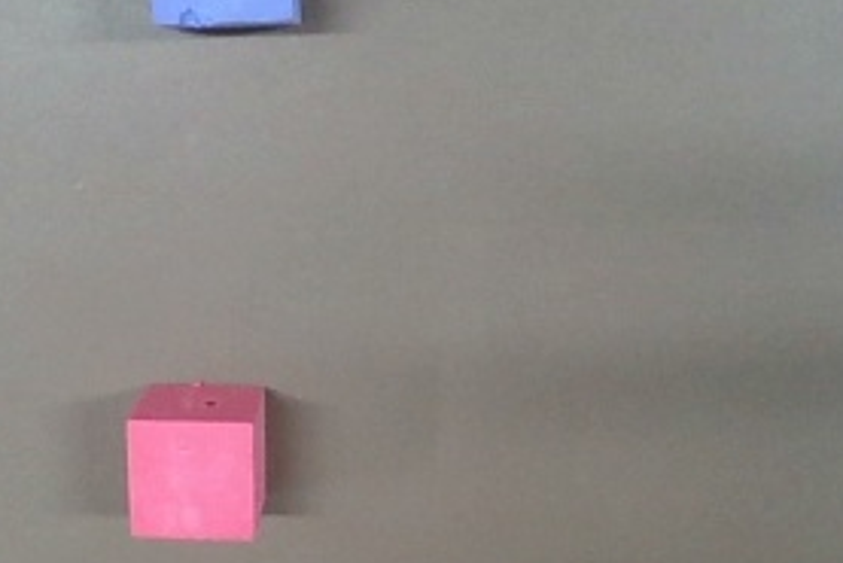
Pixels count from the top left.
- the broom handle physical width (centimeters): no broom handle in this image
- red-pink cube position in the image: (x=196, y=467)
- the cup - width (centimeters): not in frame
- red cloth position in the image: no red cloth visible
